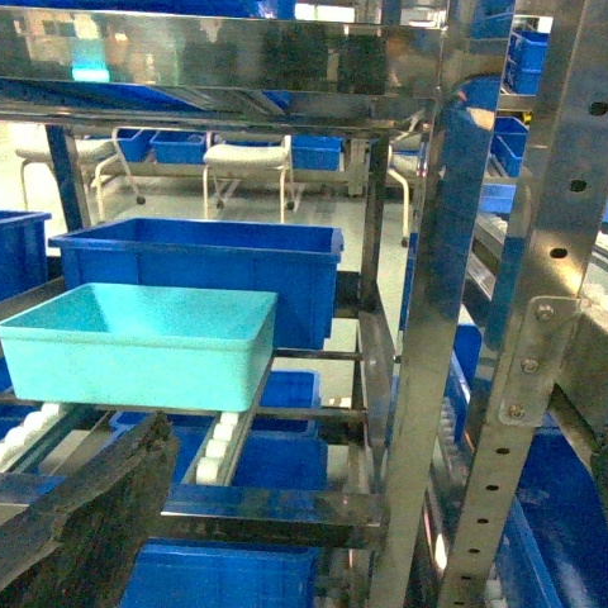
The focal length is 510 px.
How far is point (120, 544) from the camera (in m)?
0.08
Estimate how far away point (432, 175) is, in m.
0.33
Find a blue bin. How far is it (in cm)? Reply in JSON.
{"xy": [295, 278], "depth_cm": 84.9}
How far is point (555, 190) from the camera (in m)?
0.35
